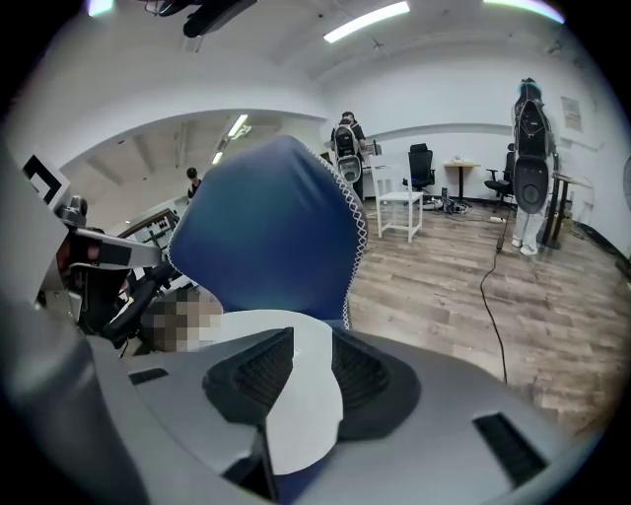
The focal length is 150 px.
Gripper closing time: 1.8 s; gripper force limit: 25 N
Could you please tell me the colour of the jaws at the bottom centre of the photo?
Black
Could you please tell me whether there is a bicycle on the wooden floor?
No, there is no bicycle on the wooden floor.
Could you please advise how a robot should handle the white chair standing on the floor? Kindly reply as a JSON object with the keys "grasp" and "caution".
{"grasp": "Hold it firmly by a sturdy part of its frame", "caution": "Move it slowly and keep it clear of nearby furniture and people"}
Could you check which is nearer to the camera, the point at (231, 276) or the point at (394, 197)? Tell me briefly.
The point at (231, 276).
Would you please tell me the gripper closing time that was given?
The gripper closing time is 1.8 s.
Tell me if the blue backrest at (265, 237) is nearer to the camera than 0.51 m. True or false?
True
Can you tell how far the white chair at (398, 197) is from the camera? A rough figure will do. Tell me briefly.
1.22 m.
